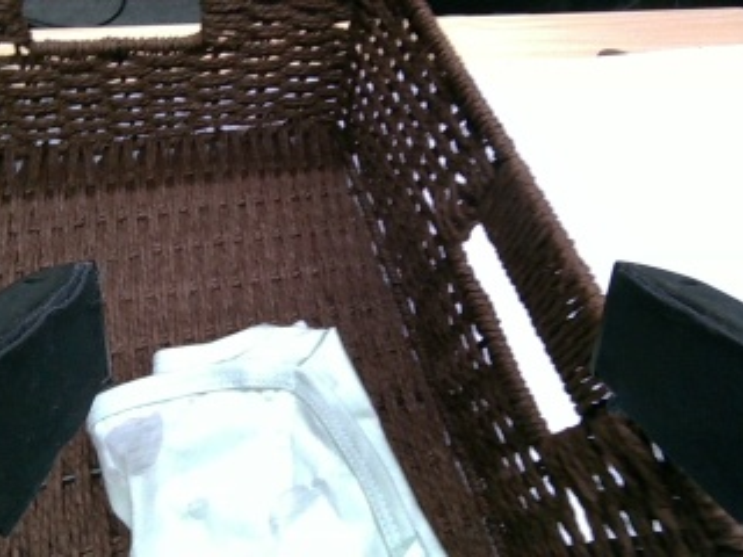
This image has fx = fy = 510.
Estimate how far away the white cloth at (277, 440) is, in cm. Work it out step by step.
True size ≈ 11.5 cm
Endpoints: (94, 440), (386, 440)
Apparent size = 386 - 94 = 292 px
Depth = focal length · true size / apparent size = 510 · 11.5 / 292 = 20.1 cm
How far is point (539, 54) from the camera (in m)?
0.46
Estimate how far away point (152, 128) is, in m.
0.29
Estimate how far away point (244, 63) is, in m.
0.28
